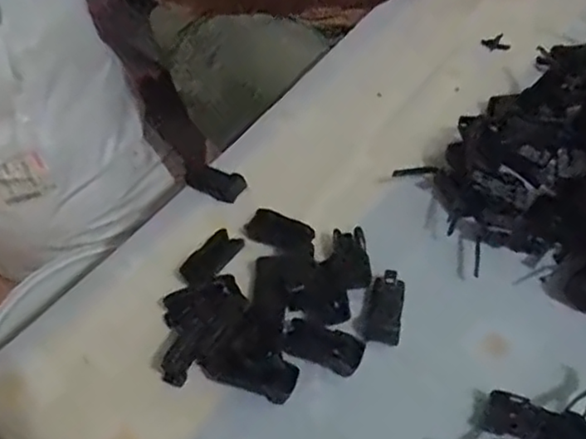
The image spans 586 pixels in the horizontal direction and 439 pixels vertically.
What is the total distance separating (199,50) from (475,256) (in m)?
0.573

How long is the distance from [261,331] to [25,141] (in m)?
0.663

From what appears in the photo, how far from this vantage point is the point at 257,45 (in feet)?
2.858

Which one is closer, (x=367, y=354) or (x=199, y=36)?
(x=367, y=354)

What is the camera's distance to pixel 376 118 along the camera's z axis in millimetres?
537

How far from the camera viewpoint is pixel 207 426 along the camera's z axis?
0.353 m

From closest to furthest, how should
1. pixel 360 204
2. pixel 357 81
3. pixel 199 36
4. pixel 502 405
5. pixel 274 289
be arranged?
pixel 502 405, pixel 274 289, pixel 360 204, pixel 357 81, pixel 199 36

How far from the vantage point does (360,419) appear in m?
0.357

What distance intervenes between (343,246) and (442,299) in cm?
7.4

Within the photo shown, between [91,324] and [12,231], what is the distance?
2.196 ft

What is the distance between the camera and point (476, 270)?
42.1 cm

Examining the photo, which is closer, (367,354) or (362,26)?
(367,354)

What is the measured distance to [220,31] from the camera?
852mm

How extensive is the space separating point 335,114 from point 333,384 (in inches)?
9.76

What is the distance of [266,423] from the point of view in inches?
13.94

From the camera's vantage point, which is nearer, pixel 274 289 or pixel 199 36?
pixel 274 289

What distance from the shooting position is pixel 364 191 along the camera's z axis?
47.7 centimetres

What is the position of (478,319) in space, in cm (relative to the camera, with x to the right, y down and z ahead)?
(11.5, 6.2, 39.8)

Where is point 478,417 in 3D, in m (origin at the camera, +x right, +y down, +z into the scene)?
(0.101, 0.108, 0.351)

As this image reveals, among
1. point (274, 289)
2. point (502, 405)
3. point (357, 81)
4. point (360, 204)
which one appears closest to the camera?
point (502, 405)

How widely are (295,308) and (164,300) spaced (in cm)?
8.2

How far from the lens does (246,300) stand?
40.3cm

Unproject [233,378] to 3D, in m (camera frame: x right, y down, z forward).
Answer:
(-0.033, 0.089, 0.364)
